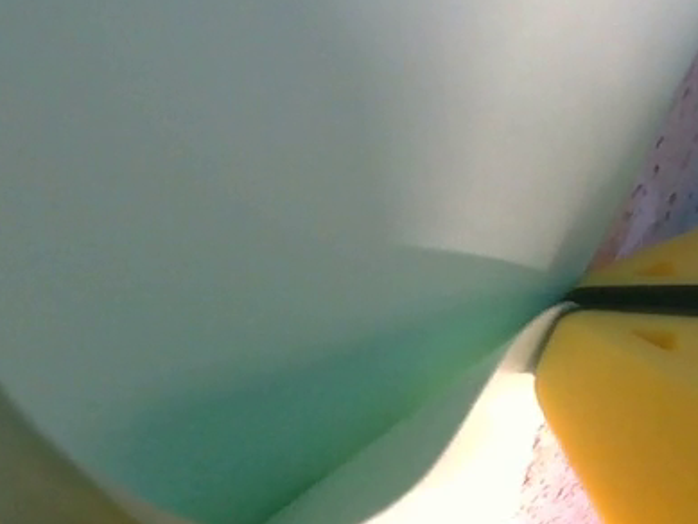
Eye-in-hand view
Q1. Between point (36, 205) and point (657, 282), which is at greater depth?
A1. Point (657, 282)

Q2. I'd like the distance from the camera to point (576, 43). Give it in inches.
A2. Around 3.0 inches

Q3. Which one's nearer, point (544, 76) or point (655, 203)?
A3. Point (544, 76)

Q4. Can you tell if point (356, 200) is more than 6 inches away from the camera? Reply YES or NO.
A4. NO

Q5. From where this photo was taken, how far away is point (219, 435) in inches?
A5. Around 2.7 inches

